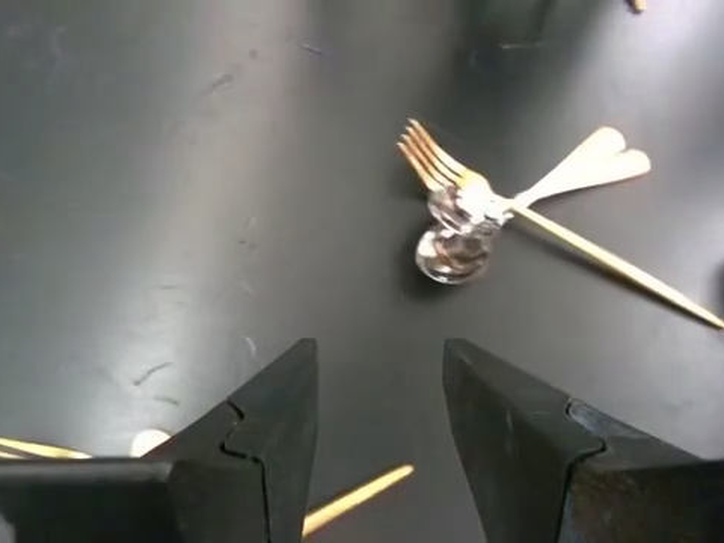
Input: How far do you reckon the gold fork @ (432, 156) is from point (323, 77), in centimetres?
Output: around 8.1 cm
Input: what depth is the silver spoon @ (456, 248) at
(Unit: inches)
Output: around 9.7 in
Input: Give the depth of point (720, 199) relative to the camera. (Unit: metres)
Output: around 0.321 m
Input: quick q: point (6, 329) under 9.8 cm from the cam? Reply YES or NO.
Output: NO
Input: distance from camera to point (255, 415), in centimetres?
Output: around 6.8 cm
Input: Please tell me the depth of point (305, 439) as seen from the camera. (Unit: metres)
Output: around 0.083 m
